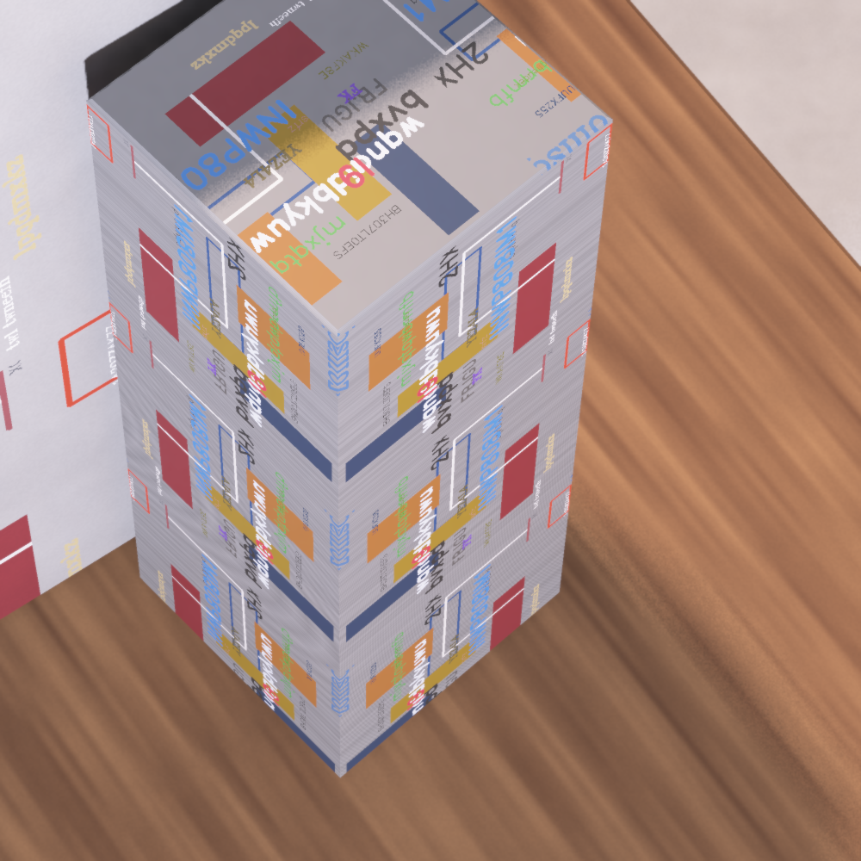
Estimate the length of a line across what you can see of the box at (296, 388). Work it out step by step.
Real span ≈ 10.1 cm
Endpoints: (119, 388), (581, 388)
Span in the image = 581 - 119 = 462 px
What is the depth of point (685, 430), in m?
0.903
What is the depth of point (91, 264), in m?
0.770
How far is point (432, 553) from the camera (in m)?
0.794
